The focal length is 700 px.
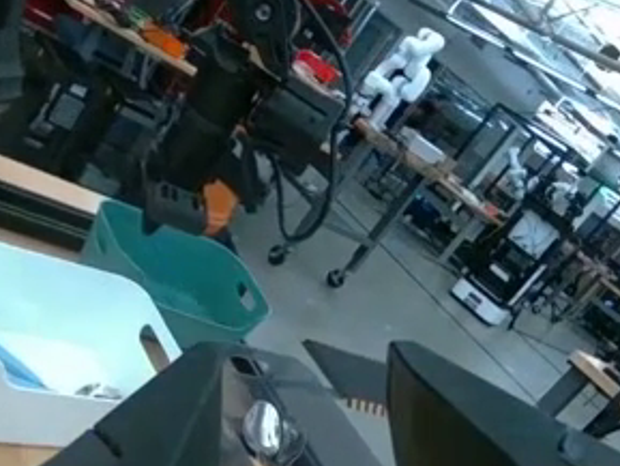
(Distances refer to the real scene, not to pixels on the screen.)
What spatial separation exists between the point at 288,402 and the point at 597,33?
5.739m

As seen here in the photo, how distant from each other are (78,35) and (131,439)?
11.608 feet

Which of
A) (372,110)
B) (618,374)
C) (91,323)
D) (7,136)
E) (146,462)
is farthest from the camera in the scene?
(372,110)

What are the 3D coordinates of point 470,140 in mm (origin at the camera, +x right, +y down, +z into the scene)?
(1262, -735, 5708)

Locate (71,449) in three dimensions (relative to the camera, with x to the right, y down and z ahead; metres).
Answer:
(-0.024, 0.022, 0.067)

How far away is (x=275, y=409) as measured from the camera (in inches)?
27.37

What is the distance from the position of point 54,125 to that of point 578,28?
14.354ft

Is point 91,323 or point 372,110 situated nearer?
point 91,323

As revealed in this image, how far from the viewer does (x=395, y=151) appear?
3934mm

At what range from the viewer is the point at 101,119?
3.021 meters

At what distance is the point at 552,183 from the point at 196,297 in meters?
5.218

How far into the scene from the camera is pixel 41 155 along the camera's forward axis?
302.5cm

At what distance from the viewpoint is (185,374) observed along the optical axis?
0.089 metres

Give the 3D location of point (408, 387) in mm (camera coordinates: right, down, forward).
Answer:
(13, 21, 96)

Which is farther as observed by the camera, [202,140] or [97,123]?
[97,123]

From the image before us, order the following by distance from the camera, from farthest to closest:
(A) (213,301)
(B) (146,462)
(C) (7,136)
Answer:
(C) (7,136)
(A) (213,301)
(B) (146,462)

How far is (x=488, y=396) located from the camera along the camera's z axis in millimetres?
86

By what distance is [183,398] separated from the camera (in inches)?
3.19

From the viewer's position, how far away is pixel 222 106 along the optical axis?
613mm

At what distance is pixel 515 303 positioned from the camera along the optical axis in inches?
220.81

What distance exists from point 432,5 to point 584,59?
127.5 cm

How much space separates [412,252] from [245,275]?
15.986 feet

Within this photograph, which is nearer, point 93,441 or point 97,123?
point 93,441
